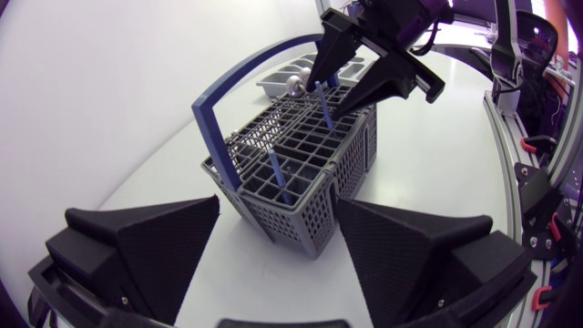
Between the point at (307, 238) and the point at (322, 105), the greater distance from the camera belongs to the point at (322, 105).
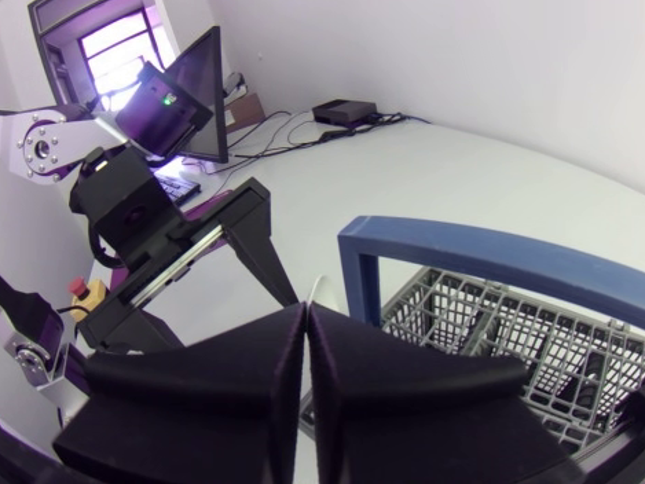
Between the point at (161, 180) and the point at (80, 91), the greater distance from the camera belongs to the point at (80, 91).
